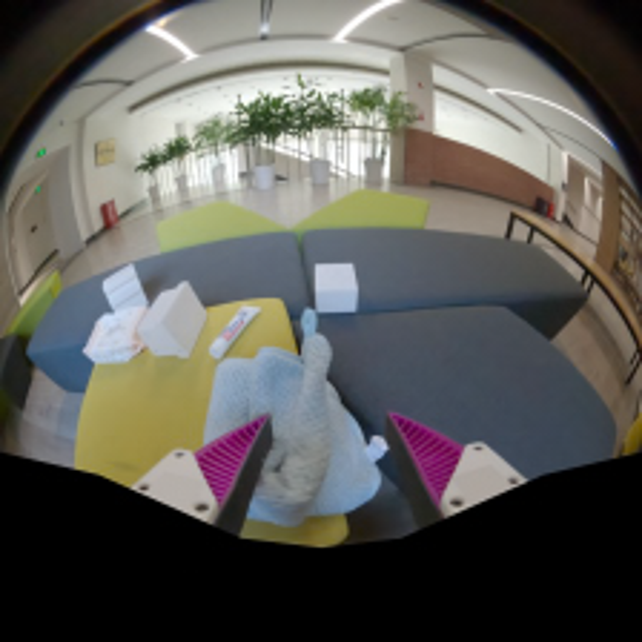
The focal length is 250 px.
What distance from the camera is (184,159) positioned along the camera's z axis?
410.8 centimetres

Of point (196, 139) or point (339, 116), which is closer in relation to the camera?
point (339, 116)

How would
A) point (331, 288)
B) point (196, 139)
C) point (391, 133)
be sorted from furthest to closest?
point (196, 139) > point (391, 133) > point (331, 288)

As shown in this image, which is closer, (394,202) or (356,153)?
(394,202)

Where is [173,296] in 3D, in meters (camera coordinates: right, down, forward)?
(-0.243, -0.039, 0.360)

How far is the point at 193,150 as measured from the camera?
159.50 inches

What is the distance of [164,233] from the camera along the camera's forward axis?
1033 mm

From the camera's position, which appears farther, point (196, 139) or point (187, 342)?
point (196, 139)

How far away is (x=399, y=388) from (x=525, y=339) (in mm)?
356

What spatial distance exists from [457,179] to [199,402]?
5.639m

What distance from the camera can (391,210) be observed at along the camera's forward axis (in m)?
1.132

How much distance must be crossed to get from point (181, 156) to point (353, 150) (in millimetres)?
3761

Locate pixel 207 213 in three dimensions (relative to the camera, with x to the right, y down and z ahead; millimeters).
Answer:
(-624, -586, 1186)

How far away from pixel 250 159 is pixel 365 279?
439.9 centimetres

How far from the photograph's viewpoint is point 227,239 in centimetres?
84.7

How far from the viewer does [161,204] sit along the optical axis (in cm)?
387.3

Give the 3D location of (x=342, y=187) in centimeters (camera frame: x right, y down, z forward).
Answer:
(32.1, -202.4, 344.8)

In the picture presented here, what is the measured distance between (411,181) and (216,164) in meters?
4.092

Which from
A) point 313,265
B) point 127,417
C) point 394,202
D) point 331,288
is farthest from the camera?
point 394,202

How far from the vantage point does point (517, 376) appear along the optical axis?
35.4 cm

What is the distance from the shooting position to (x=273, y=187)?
362.3cm

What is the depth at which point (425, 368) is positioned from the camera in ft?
1.292

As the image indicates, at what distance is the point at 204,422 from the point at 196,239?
0.856 metres
